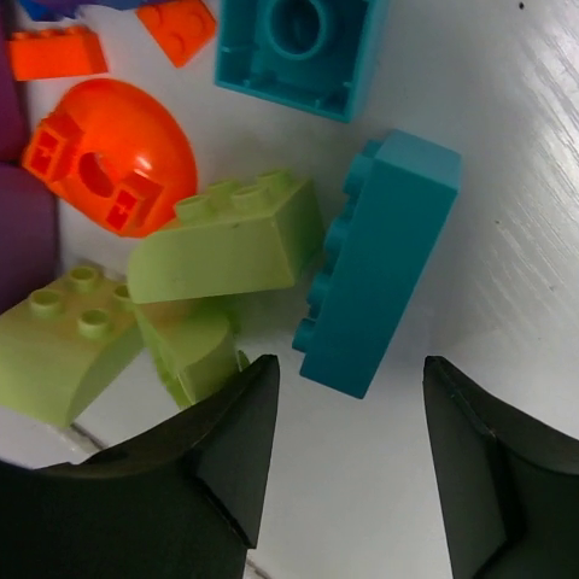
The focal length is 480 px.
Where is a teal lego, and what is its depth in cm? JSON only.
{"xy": [402, 186], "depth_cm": 9.9}
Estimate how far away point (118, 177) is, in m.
0.133
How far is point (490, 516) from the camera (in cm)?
7.4
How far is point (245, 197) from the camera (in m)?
0.110
